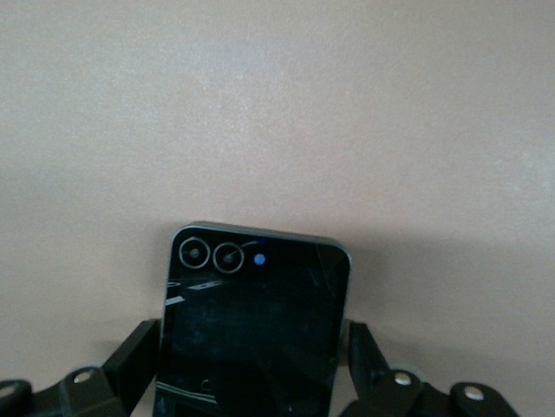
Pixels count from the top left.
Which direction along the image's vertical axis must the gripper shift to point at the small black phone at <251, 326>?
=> up
